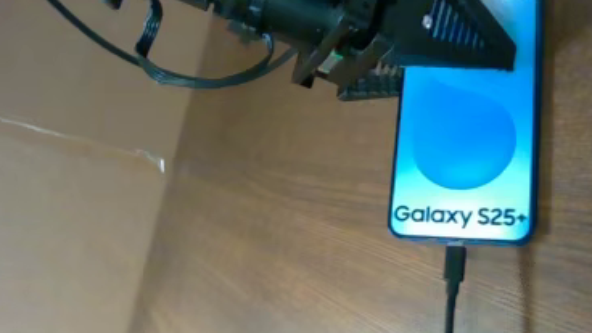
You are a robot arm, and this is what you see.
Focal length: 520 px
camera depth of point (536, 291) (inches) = 9.7
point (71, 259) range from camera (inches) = 32.9
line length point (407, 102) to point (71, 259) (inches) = 27.1
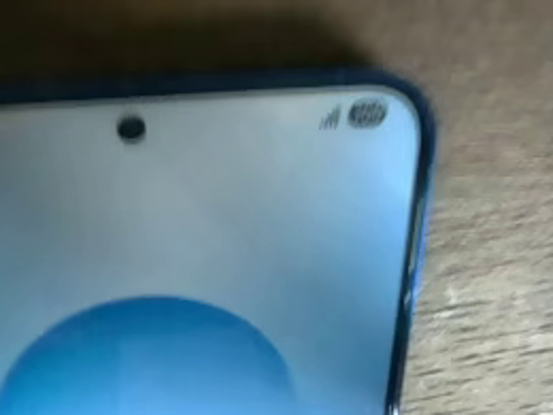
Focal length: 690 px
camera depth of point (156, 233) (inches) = 3.6
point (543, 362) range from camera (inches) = 5.2
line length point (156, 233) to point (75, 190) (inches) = 0.5
